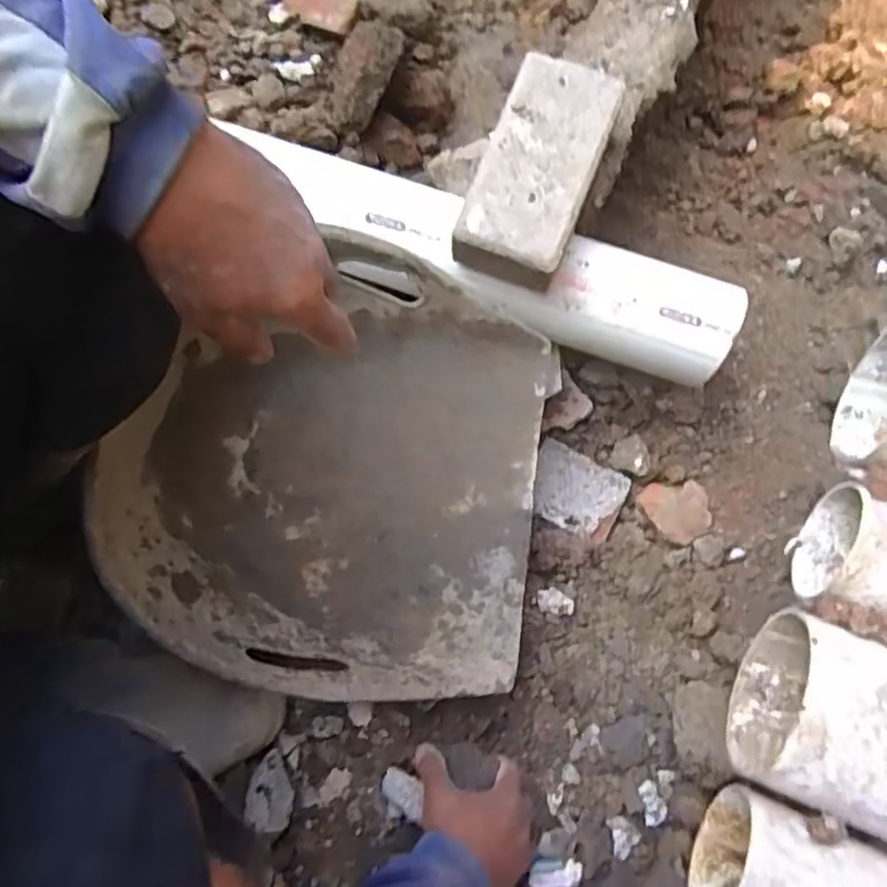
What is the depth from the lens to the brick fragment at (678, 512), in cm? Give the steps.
Opposite edges: (636, 501), (708, 501)
Physical span across the line of sight: about 8.3 cm
Apparent span = 708 - 636 = 72 px
Focal length: about 690 px
Depth = focal length * physical span / apparent span = 690 * 8.3 / 72 = 79.5 cm
